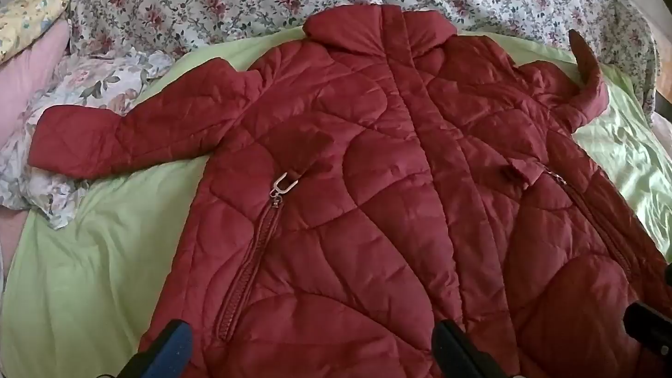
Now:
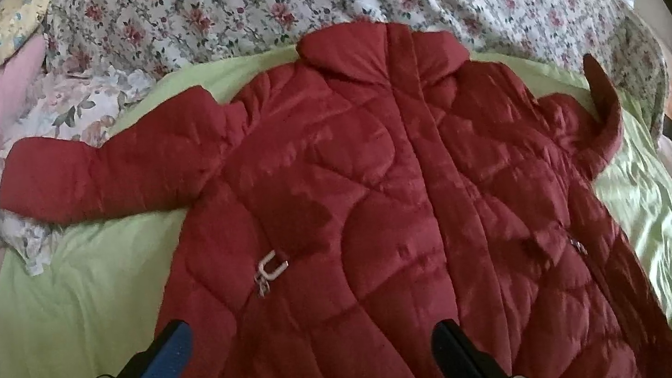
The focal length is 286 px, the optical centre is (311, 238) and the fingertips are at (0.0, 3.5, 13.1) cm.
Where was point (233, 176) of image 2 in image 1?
[251, 124]
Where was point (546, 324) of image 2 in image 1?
[529, 233]
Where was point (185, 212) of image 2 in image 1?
[208, 157]
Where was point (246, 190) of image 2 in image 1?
[262, 133]
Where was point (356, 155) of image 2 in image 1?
[354, 104]
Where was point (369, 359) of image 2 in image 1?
[368, 249]
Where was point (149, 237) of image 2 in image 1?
[173, 180]
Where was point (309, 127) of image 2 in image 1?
[314, 86]
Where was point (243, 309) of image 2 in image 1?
[259, 218]
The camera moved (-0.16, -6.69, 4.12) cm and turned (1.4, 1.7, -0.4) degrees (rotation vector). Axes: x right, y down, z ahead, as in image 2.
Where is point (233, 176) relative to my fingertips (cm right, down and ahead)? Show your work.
Same point in image 1: (251, 124)
Lens distortion: too large to triangulate
Depth by eye ≈ 27.7 cm
Right of the camera ≈ -7.9 cm
Down from the camera ≈ -6.3 cm
From the fingertips = (right, down, depth) − fingertips = (-7.9, -6.3, 27.7) − (0.0, 3.5, 13.1) = (-7.9, -9.8, 14.6) cm
Would the fingertips close on that exact spot? no
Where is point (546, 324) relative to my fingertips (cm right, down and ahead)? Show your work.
Same point in image 1: (529, 233)
Lens distortion: too large to triangulate
Depth by eye ≈ 16.3 cm
Right of the camera ≈ 18.8 cm
Down from the camera ≈ 6.8 cm
From the fingertips = (right, down, depth) − fingertips = (18.8, 6.8, 16.3) − (0.0, 3.5, 13.1) = (18.8, 3.3, 3.2) cm
Would the fingertips close on that exact spot? no
